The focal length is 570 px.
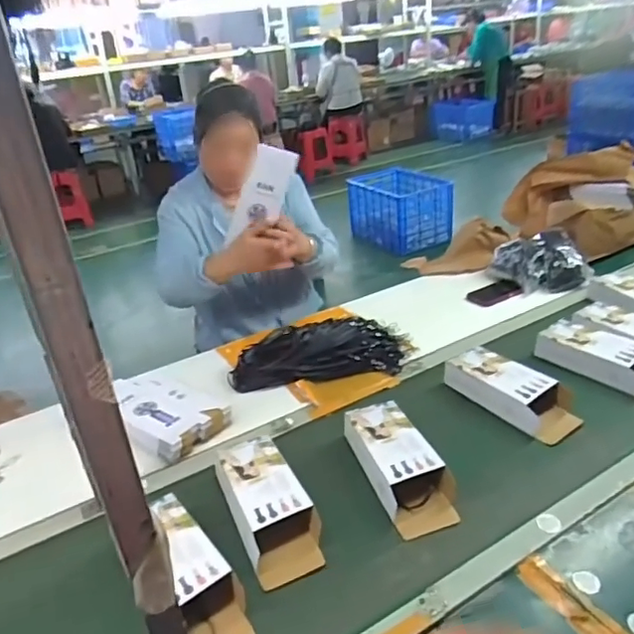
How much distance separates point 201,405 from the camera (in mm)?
1100

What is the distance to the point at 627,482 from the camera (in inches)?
34.78

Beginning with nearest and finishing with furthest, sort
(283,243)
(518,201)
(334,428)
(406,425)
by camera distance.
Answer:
1. (406,425)
2. (334,428)
3. (283,243)
4. (518,201)

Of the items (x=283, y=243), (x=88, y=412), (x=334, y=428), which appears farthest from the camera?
(x=283, y=243)

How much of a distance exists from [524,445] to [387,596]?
39.2cm

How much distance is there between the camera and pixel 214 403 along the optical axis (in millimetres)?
1101

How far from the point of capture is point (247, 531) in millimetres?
823

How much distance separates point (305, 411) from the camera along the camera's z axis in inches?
43.71

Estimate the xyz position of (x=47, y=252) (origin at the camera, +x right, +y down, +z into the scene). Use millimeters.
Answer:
(-155, -37, 327)

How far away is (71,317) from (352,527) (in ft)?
2.098

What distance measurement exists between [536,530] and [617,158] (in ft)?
4.153

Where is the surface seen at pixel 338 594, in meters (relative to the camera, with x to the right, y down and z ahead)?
(0.029, 0.379, 0.778)

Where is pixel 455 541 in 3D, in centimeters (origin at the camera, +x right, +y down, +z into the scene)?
(19.6, 31.7, 80.6)

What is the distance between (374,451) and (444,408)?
24.9 cm

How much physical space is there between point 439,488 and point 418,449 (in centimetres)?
6.7

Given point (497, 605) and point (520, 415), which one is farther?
point (520, 415)

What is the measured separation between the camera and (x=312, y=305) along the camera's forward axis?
165.3 centimetres

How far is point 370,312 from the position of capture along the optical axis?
1.446 meters

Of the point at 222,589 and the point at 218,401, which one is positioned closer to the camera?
the point at 222,589

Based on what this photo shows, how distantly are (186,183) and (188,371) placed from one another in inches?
20.99

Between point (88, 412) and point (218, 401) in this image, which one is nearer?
point (88, 412)

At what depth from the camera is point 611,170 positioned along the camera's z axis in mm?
1681

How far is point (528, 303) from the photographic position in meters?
1.396
